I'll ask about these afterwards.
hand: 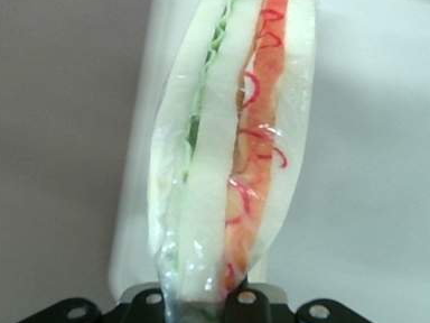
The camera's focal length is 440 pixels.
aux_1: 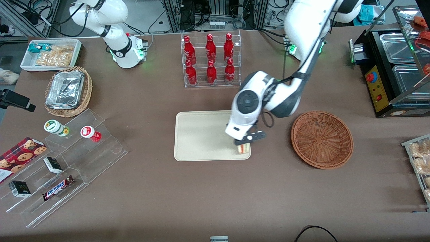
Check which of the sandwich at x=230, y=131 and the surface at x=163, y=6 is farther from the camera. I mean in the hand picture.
The surface at x=163, y=6, I'd say.
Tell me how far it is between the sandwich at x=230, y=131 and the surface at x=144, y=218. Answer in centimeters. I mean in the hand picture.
Estimated: 20.2 cm.
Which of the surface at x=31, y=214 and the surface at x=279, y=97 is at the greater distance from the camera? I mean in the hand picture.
The surface at x=31, y=214 is further.
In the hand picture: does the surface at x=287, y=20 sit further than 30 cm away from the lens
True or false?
False.
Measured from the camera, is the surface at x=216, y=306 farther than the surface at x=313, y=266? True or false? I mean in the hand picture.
False.
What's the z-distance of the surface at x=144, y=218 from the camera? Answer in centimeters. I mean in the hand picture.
It's about 31.4 cm away.
